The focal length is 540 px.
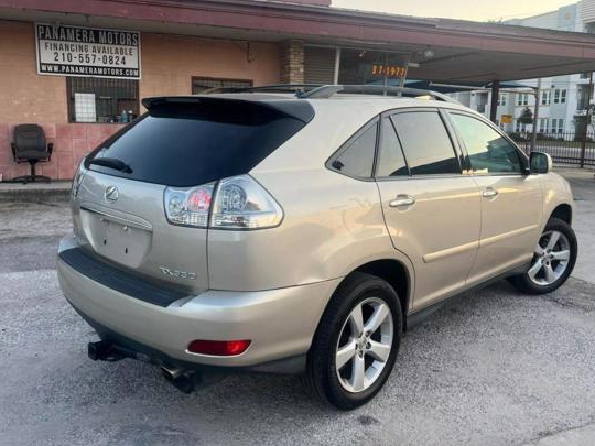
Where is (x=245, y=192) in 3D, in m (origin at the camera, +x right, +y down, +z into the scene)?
(-0.24, -0.14, 2.45)

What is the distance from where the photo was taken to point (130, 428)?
9.43 ft

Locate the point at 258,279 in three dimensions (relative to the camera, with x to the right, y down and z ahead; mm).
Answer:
(-175, 251, 2434)

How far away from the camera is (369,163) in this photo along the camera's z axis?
10.0 ft

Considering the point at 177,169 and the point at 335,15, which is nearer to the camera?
the point at 177,169

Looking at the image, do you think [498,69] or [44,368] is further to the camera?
[498,69]

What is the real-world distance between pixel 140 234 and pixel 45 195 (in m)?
8.02

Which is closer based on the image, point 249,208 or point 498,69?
point 249,208

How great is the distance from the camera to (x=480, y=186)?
3.85 meters

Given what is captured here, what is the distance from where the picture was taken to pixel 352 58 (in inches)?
515

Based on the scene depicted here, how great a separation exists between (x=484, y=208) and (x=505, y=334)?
1046 millimetres

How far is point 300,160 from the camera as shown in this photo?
2700mm

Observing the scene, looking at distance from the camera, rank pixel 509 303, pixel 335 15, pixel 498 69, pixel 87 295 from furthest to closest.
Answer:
pixel 498 69 > pixel 335 15 > pixel 509 303 > pixel 87 295

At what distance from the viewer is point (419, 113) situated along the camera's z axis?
3.57 metres

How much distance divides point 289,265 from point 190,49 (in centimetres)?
1012

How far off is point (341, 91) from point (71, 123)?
908 centimetres

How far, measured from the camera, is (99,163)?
3098 mm

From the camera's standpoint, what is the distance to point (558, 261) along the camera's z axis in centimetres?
520

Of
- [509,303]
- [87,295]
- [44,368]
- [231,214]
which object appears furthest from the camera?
[509,303]

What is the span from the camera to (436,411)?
310cm

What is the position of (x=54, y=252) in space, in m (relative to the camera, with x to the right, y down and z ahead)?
(-2.77, 0.34, 6.21)

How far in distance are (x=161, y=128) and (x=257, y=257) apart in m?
1.09

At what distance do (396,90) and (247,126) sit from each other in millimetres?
1380
